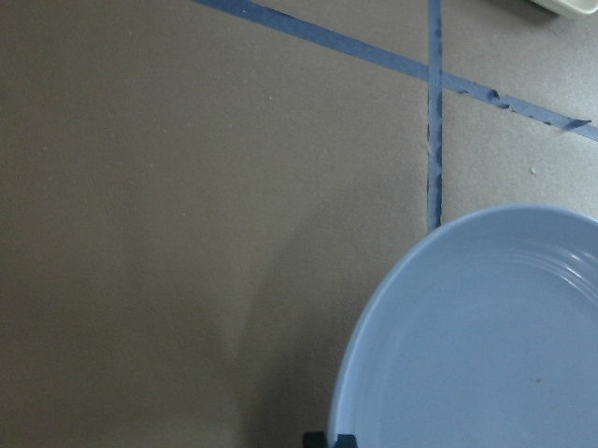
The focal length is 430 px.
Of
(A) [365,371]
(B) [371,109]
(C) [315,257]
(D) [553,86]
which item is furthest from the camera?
(D) [553,86]

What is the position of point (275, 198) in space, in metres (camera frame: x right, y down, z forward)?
(-0.011, -0.013, 0.197)

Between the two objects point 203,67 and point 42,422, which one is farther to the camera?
point 203,67

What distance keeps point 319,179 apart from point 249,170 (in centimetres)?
3.5

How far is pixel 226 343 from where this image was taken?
18.0 centimetres

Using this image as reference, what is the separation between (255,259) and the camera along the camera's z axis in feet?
0.623

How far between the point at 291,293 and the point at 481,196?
0.132 meters

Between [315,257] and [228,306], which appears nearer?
[228,306]

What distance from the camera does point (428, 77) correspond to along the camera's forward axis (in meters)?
0.246

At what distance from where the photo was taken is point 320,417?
0.635 feet

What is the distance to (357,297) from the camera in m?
0.210

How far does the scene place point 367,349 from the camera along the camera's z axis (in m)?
0.182

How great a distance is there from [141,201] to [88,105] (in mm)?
42

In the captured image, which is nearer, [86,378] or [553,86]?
[86,378]

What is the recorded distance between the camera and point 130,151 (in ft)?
0.567

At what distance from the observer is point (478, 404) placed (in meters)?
0.200

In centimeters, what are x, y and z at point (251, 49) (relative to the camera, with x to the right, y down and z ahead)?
(-2.2, -8.2, 20.1)

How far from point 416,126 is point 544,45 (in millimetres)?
136

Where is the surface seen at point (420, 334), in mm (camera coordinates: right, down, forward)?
(54, 48, 194)

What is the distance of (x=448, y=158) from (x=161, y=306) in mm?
172

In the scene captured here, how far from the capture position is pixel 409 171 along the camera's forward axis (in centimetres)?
23.3

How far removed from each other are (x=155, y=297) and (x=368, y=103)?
0.142 metres

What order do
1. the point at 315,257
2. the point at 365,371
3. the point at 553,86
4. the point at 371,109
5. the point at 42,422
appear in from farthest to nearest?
the point at 553,86, the point at 371,109, the point at 315,257, the point at 365,371, the point at 42,422
